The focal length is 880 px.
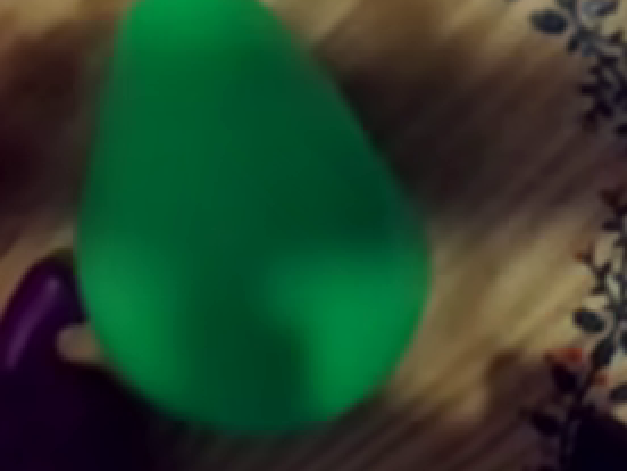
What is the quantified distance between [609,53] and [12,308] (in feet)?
0.454

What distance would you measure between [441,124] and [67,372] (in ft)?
0.322

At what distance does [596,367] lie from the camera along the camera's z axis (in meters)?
0.194

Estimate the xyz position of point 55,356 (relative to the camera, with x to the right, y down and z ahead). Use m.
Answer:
(-0.056, 0.026, 0.186)

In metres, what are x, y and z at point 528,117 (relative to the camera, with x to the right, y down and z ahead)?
(0.046, -0.026, 0.185)

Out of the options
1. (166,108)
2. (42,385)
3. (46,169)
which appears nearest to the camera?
(166,108)

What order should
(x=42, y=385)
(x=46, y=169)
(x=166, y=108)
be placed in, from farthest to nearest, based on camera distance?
(x=46, y=169) → (x=42, y=385) → (x=166, y=108)

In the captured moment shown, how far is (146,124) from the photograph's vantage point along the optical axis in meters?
0.143

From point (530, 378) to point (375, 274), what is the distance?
69 millimetres

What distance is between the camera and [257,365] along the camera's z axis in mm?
148

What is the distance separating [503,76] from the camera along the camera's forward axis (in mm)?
184

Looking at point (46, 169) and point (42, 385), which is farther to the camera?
point (46, 169)

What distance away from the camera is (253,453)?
8.18 inches

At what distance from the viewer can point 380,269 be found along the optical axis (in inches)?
5.80

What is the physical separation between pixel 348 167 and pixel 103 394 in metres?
0.085

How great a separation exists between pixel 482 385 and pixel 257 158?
0.090m

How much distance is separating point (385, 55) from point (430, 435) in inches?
3.46

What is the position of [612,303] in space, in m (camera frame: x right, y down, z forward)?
(0.068, 0.015, 0.191)

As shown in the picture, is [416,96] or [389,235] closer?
[389,235]

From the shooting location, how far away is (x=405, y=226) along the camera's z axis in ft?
0.498

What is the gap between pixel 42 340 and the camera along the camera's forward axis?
178 millimetres

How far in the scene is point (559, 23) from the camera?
0.588ft
